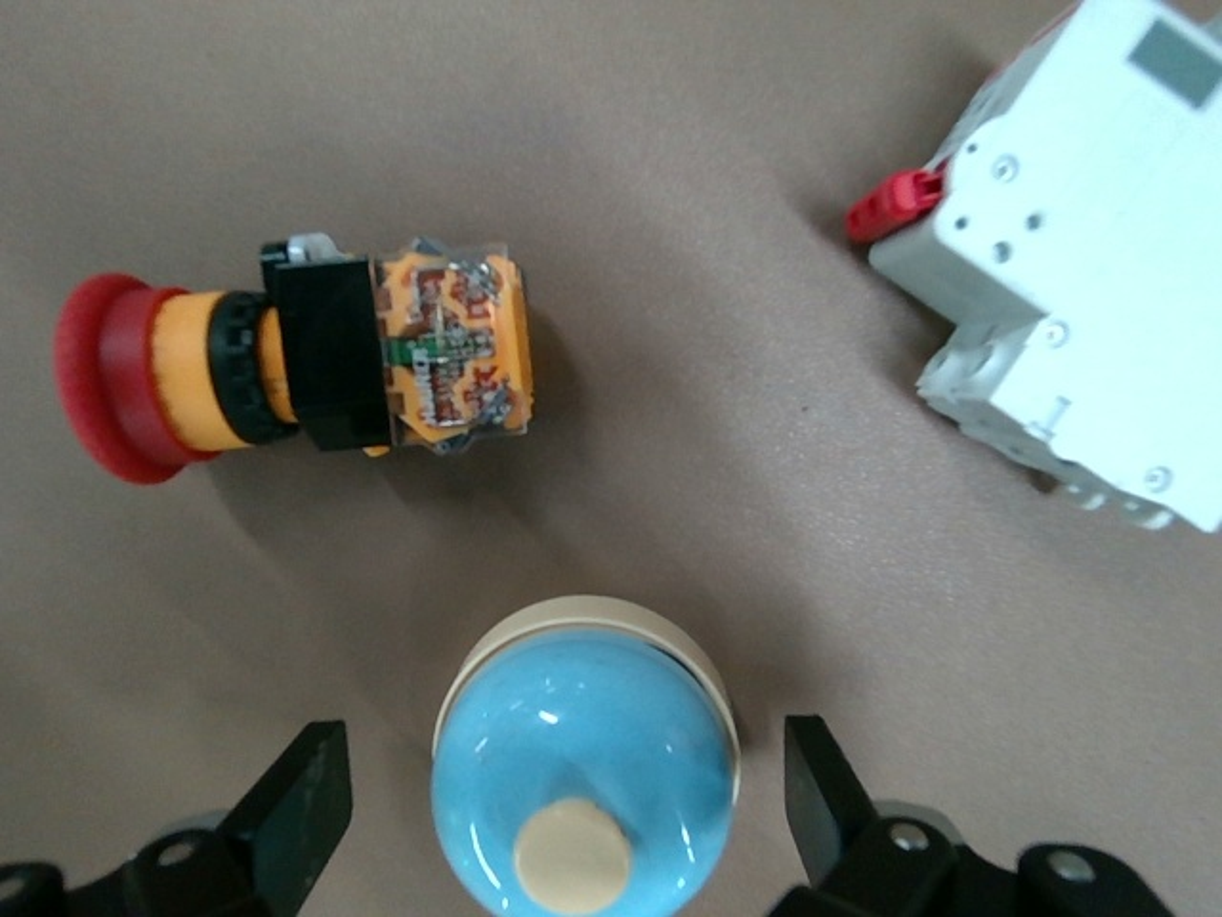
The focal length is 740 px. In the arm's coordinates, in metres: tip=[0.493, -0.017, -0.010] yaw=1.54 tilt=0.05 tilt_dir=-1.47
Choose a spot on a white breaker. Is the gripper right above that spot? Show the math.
White breaker: pixel (1066, 247)
Spot straight below the gripper: (566, 730)
Offset right in the image ≈ 0.083 m
Offset up in the image ≈ 0.098 m
Image right, in the arm's axes = (cos(yaw), sin(yaw)) = (cos(1.54), sin(1.54)) = (0.031, 1.000)
Image up, in the arm's axes = (-sin(yaw), cos(yaw)) = (-1.000, 0.031)
Move = offset right × image right + offset up × image up = 0.083 × (0.031, 1.000) + 0.098 × (-1.000, 0.031) = (-0.095, 0.086) m
Target = tip + move = (0.493, -0.017) + (-0.095, 0.086) = (0.398, 0.069) m
Length of the move = √((-0.095)² + 0.086²) = 0.128 m
Lined up (within 0.02 m)? 0.128 ≥ 0.02, so no
